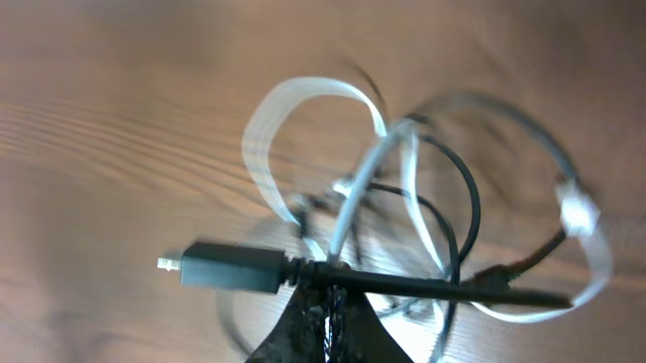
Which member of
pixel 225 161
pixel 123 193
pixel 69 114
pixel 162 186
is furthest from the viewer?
pixel 69 114

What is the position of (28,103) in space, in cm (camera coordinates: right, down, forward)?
(-41.1, -10.8, 45.7)

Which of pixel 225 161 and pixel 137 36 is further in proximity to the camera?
pixel 137 36

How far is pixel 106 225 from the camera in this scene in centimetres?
40.8

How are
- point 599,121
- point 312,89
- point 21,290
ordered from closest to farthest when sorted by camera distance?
point 599,121 < point 312,89 < point 21,290

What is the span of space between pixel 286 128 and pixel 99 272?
326 millimetres

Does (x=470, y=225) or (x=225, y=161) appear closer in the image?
(x=470, y=225)

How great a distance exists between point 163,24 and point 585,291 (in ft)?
1.463

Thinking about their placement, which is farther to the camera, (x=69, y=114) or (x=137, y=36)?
(x=69, y=114)

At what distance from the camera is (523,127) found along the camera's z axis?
227 mm

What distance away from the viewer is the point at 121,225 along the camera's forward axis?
397mm

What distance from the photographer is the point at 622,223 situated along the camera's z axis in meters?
0.209

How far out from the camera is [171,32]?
34.8cm

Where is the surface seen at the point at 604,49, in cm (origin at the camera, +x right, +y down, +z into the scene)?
(18.1, -8.3, 20.7)

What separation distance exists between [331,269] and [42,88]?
0.542 metres

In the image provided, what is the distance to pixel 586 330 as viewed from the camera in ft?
0.721

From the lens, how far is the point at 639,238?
20.6 centimetres

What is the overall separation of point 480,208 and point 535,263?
0.171ft

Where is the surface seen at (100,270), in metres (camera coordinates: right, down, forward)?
(-0.283, 0.117, 0.419)

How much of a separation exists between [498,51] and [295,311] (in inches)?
9.44

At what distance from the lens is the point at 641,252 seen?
0.206 metres

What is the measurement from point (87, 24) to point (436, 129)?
1.419 feet

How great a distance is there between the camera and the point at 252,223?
0.321 meters
